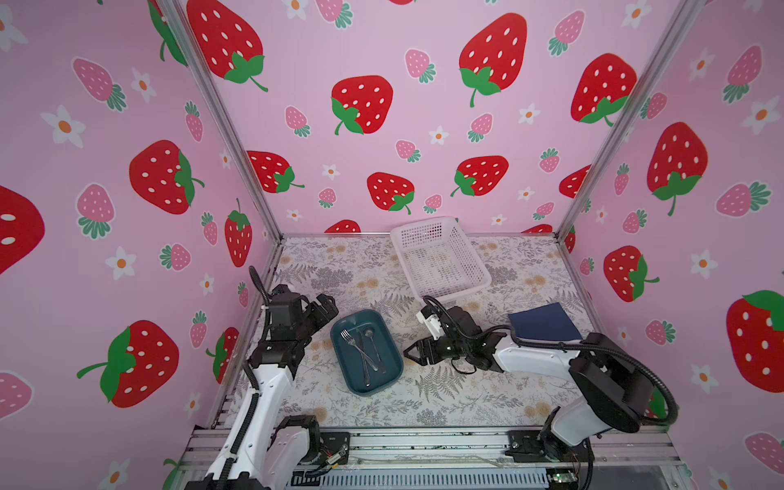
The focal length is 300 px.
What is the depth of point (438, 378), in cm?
87.1
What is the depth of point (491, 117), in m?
0.919
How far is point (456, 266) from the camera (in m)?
1.132
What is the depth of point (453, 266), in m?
1.135
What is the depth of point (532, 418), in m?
0.801
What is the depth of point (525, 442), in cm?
75.4
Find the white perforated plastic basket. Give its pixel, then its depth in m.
(439, 263), 1.138 m
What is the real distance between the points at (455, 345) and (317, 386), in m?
0.424
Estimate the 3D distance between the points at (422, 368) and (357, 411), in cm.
21.6
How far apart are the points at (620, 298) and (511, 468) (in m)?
0.611
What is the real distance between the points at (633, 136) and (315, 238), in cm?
114.7
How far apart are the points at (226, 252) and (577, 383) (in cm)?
98.8
